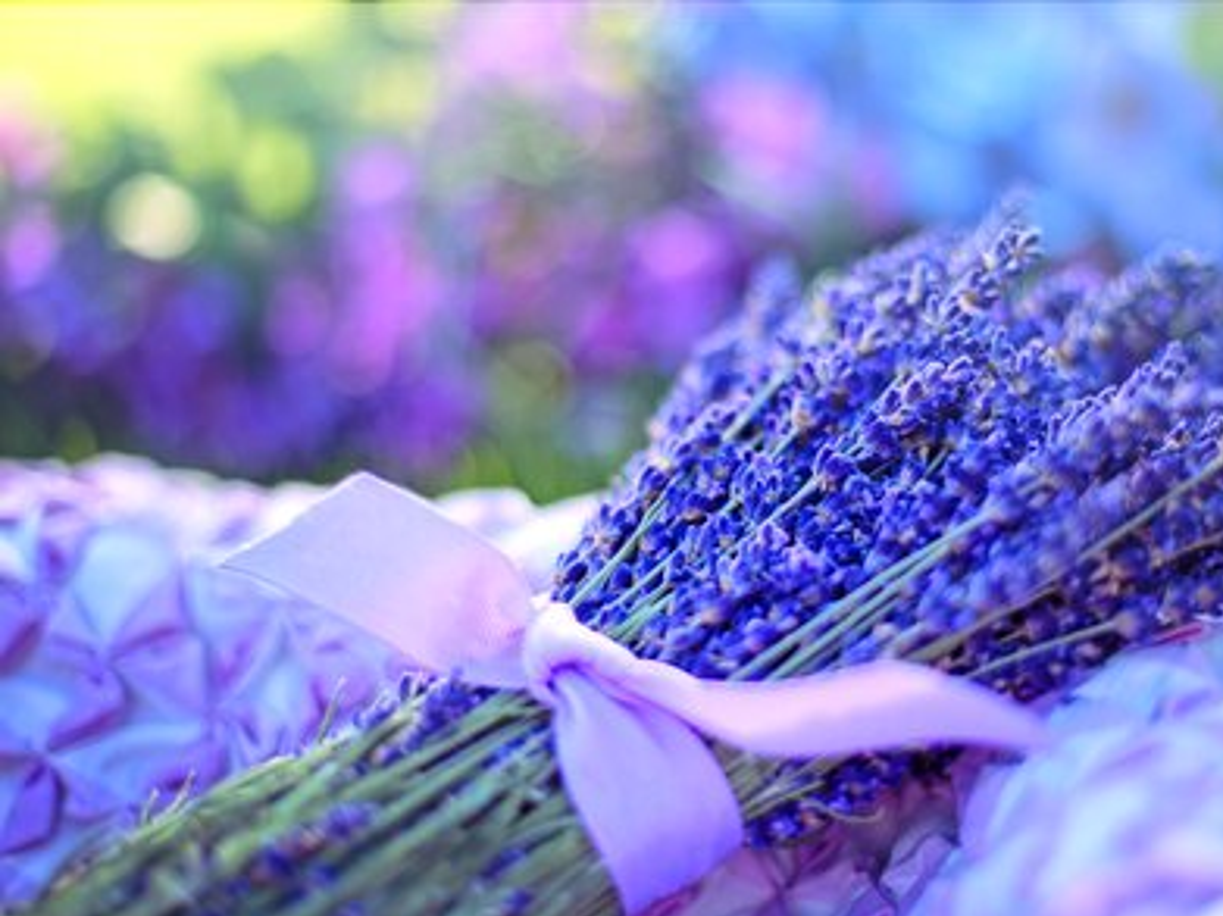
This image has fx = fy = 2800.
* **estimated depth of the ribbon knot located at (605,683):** 55.7 centimetres
